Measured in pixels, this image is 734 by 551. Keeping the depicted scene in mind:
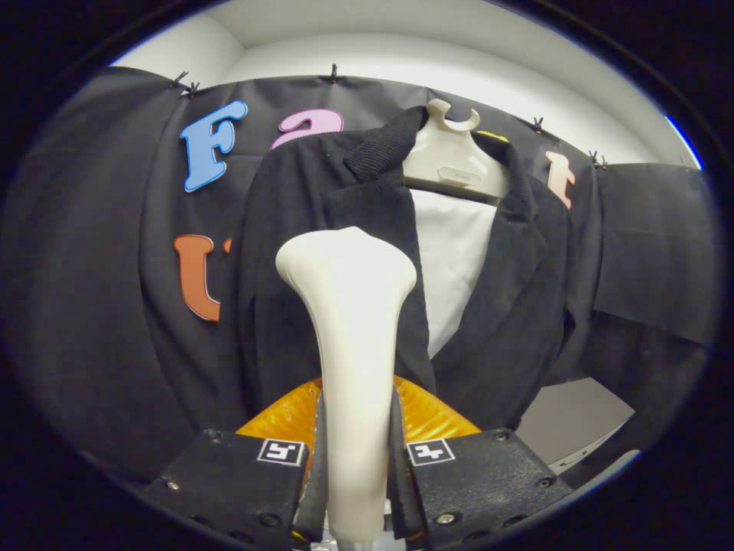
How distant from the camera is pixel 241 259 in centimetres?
20.4

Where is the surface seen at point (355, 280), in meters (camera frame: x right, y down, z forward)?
(-0.006, 0.003, 0.125)

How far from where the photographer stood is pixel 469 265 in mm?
213

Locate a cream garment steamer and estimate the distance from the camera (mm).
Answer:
(350,337), 113 mm

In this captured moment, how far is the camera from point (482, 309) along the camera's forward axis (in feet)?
0.641

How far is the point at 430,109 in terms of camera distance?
213 mm

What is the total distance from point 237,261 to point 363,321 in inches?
6.31

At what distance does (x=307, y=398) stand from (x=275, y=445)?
0.155 ft

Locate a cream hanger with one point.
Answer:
[451,164]

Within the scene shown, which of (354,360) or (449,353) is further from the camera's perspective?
(449,353)

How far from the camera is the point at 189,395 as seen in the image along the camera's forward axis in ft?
2.165

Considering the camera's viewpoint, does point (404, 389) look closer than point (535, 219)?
Yes

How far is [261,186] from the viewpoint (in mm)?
204

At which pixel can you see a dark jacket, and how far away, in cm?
(282, 205), 19.5 cm

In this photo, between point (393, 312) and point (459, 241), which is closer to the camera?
point (393, 312)

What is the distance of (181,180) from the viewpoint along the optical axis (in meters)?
0.565

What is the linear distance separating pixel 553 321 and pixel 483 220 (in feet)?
0.540

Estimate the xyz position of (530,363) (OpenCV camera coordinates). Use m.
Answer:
(0.188, 0.114, 0.218)

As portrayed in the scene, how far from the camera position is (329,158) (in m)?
0.197

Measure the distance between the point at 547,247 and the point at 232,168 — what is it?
77.7 cm
